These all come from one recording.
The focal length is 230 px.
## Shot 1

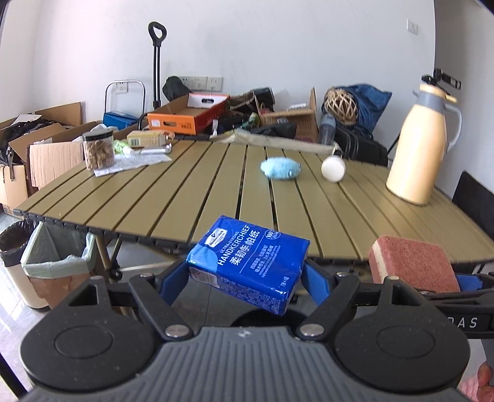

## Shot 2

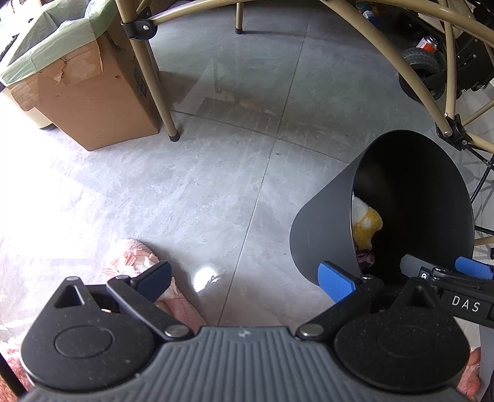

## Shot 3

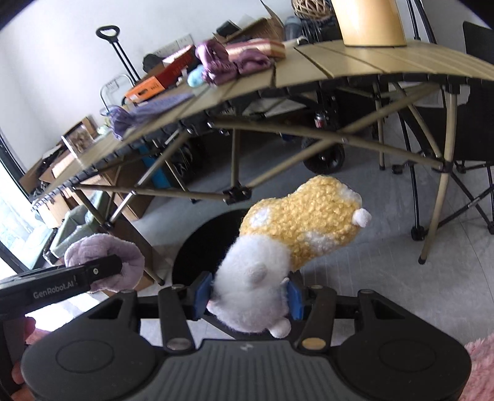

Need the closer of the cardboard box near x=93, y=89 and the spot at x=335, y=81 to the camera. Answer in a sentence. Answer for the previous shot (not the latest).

Between the cardboard box near x=93, y=89 and the spot at x=335, y=81, the one that comes first in depth is the cardboard box near x=93, y=89.

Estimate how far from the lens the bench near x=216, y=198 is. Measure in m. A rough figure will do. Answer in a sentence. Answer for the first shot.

In camera coordinates, the bench near x=216, y=198 has a depth of 0.41 m.

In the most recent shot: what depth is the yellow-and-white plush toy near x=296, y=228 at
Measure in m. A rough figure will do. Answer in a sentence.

The estimated depth of the yellow-and-white plush toy near x=296, y=228 from the camera is 0.14 m.

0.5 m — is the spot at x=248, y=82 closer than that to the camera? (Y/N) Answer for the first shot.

N.

